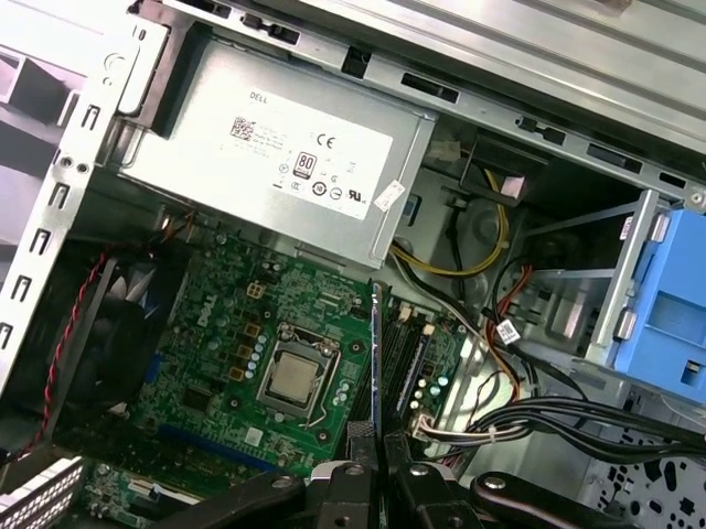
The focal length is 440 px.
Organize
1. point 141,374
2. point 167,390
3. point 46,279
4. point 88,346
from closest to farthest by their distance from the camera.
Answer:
point 46,279 → point 88,346 → point 141,374 → point 167,390

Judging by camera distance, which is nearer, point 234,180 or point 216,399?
point 234,180

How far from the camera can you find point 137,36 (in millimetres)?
197

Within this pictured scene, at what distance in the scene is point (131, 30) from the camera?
19.7 centimetres

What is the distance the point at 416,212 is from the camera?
36.0 cm

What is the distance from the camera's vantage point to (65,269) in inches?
7.96

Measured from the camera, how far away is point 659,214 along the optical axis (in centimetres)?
20.5

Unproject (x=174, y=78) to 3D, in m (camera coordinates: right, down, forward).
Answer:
(-0.082, -0.089, 0.202)

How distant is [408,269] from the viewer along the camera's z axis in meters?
0.343

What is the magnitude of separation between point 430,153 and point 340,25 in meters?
0.106

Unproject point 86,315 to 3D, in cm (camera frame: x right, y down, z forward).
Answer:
(-12.5, 2.2, 20.5)

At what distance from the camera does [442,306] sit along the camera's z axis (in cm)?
35.2

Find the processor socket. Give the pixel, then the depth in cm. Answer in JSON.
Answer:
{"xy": [291, 380], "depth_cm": 34.2}

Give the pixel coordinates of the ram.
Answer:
[378,343]

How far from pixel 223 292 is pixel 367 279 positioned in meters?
0.116

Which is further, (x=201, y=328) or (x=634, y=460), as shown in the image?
(x=201, y=328)

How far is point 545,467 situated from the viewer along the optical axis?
36.2 cm

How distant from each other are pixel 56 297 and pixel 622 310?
0.875 feet
